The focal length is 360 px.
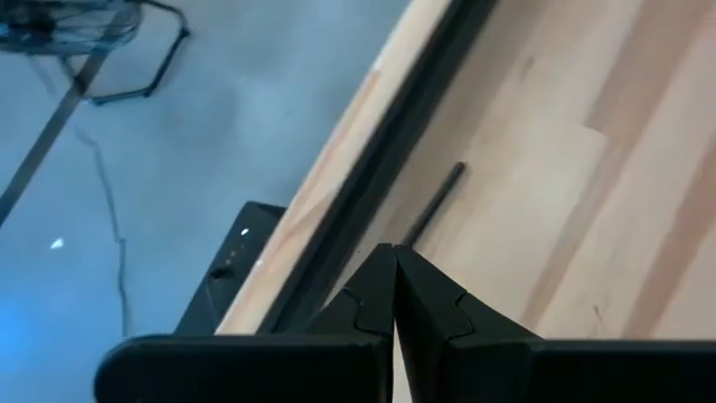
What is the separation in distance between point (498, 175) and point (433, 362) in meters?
0.134

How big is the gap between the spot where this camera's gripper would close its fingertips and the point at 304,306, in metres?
0.079

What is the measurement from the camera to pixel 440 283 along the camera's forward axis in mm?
78

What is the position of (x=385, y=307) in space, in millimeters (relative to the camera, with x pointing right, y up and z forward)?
(5, -19, 68)

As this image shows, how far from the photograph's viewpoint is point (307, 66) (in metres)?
1.097

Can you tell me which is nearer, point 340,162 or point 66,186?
point 340,162

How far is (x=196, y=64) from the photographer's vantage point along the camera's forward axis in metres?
1.180

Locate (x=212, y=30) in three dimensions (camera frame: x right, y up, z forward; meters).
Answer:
(-0.488, 0.571, 1.184)

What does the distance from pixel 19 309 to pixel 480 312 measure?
1.666 m

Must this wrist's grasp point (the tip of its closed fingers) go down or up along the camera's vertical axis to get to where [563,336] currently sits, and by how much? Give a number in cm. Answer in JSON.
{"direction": "down", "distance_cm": 4.2}

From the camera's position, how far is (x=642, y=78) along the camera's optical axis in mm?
173

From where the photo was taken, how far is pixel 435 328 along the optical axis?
2.47 inches

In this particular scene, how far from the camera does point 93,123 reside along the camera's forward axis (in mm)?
1229

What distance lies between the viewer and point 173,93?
118.1cm

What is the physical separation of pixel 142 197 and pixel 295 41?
0.694 metres

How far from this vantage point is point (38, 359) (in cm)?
117.5

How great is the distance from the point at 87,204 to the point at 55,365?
20.86 inches

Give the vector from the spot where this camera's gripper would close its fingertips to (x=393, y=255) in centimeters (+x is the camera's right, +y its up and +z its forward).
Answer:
(-0.1, 0.5, -1.4)

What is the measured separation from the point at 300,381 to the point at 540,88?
0.624 ft

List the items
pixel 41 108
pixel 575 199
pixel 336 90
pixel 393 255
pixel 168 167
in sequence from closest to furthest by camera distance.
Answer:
pixel 393 255 < pixel 575 199 < pixel 336 90 < pixel 168 167 < pixel 41 108

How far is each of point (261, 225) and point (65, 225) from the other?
1.048m

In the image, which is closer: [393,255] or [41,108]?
[393,255]

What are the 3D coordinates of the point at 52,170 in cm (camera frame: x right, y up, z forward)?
(-106.6, 11.6, 123.9)

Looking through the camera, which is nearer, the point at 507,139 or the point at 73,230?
the point at 507,139

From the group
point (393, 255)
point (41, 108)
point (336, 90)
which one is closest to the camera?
point (393, 255)

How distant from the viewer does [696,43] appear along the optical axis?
171mm

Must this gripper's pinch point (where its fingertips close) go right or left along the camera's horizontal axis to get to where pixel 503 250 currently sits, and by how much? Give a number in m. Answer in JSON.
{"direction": "right", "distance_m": 0.059}
